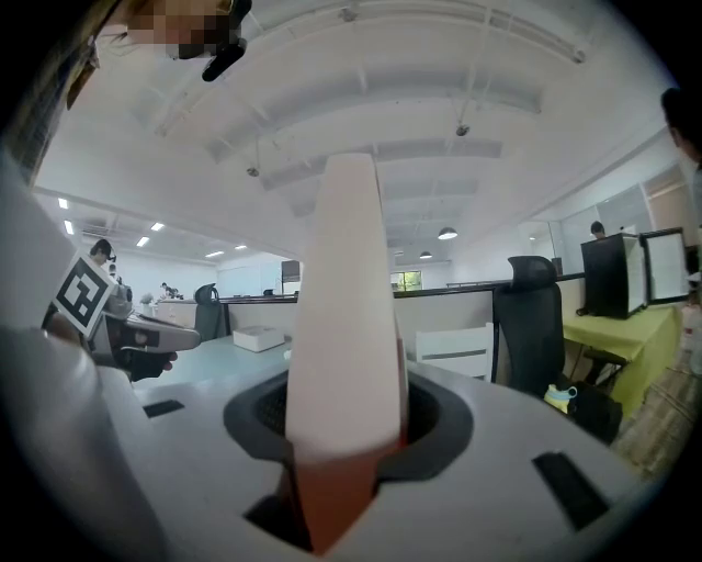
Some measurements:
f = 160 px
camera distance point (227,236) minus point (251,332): 2.35 m
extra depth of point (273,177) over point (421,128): 1.01 m
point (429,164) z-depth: 2.93 m
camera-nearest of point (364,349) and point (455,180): point (364,349)
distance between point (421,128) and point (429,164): 0.88 m
